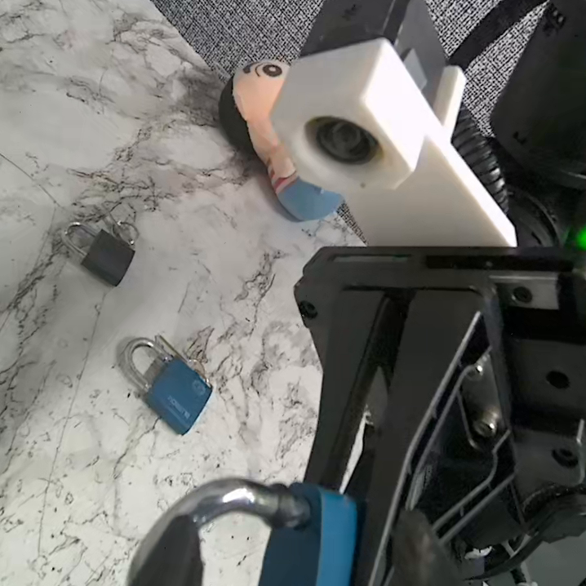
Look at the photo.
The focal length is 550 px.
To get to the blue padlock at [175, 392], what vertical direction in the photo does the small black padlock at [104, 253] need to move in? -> down
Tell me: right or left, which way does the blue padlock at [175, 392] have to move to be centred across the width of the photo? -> right
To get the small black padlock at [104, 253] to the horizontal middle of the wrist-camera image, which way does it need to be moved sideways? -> right
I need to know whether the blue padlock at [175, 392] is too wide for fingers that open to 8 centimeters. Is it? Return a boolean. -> False
